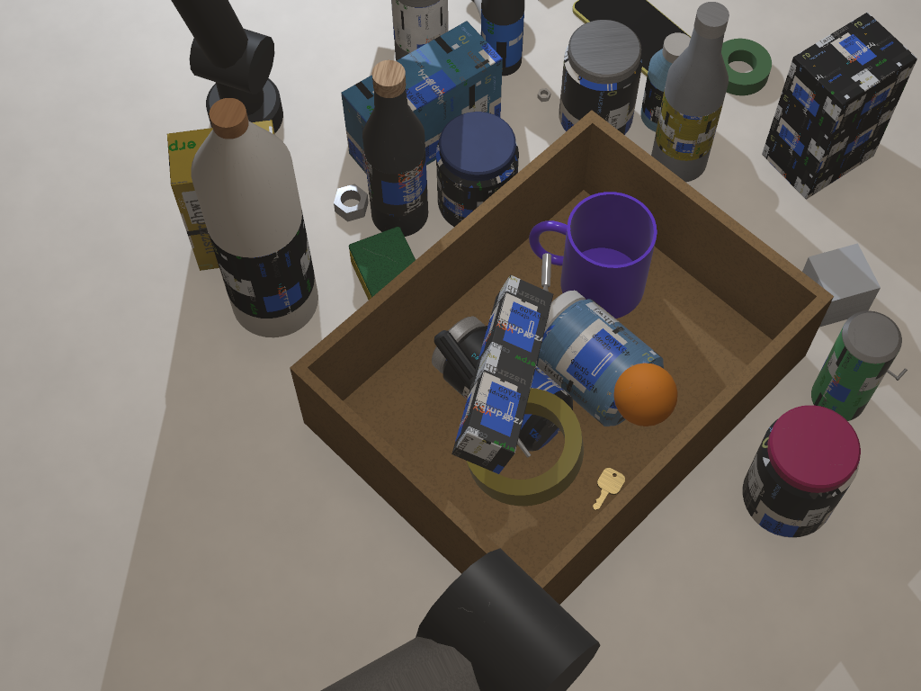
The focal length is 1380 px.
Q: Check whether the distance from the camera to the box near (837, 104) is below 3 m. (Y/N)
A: Y
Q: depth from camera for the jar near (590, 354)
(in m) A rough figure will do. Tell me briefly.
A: That's 1.3 m.
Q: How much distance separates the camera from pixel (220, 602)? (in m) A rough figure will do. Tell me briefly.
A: About 1.3 m.
